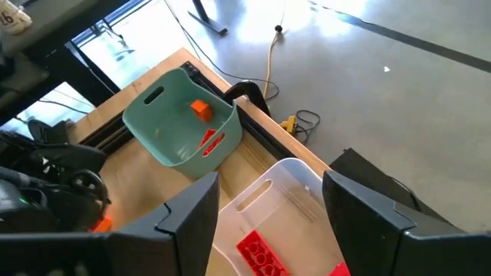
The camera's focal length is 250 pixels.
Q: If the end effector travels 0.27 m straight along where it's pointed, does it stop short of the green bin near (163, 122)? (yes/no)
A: yes
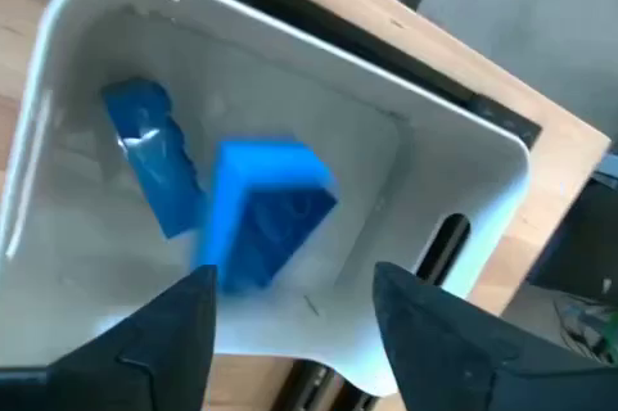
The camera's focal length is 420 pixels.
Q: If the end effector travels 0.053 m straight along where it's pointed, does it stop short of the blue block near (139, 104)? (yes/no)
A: yes
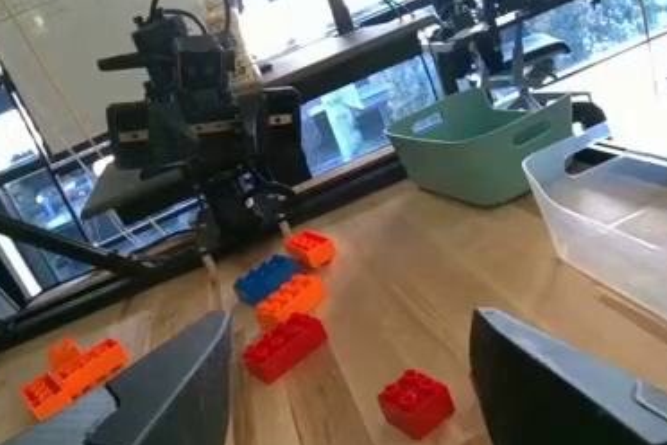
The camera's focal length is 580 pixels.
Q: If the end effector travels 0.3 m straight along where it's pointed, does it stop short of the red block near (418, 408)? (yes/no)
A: no
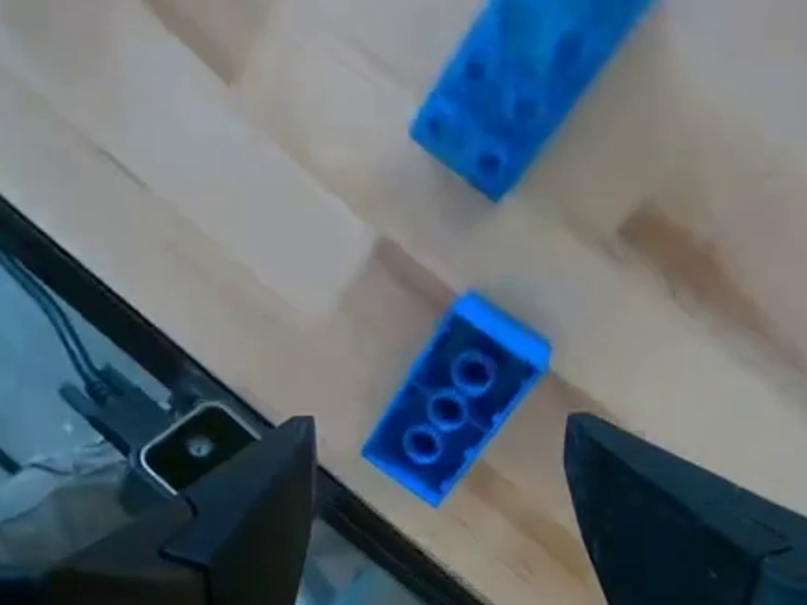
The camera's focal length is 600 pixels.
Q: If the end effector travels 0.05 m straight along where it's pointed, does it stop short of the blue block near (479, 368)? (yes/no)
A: yes
